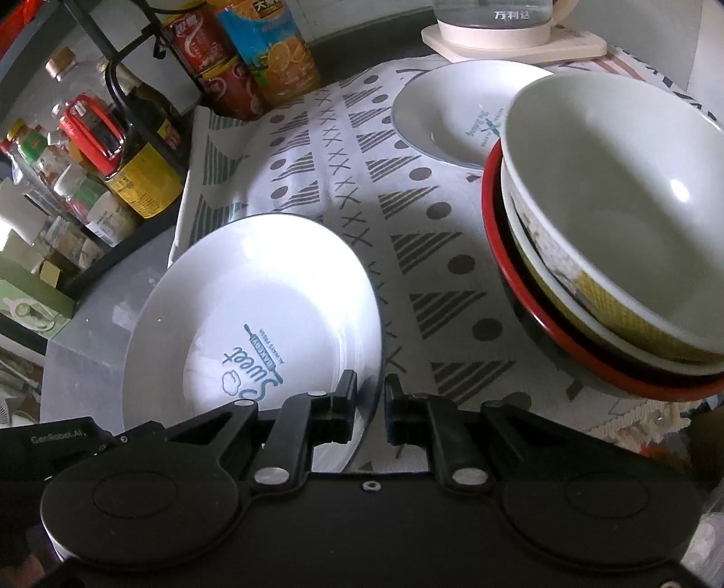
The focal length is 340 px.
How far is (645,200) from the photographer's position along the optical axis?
147mm

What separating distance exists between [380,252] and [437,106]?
161mm

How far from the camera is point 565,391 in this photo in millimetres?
161

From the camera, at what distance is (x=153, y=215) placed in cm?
31.6

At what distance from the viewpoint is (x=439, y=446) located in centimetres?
6.7

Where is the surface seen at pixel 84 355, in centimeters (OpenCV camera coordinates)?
(-36.2, 7.1, 30.8)

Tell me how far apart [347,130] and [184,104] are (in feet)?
0.952

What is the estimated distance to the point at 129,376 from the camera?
18.1 cm

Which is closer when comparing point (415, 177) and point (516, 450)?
point (516, 450)

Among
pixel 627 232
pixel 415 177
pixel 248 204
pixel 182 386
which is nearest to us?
pixel 627 232

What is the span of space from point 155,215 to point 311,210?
20.5 cm

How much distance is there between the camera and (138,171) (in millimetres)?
264

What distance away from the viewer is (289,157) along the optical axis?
30.9cm

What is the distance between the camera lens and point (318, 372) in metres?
0.176

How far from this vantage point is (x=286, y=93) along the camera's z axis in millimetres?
352

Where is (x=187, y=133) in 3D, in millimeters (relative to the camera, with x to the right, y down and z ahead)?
(-214, -193, 316)

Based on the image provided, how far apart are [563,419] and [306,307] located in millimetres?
159

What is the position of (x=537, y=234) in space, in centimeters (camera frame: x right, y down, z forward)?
(5.1, -2.0, 9.3)

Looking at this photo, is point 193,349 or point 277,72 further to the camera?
point 277,72

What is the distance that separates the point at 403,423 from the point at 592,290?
0.218 ft

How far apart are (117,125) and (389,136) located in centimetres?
27.7

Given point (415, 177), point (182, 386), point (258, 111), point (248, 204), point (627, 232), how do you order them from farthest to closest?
point (258, 111), point (248, 204), point (415, 177), point (182, 386), point (627, 232)

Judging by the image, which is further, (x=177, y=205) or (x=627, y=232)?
(x=177, y=205)
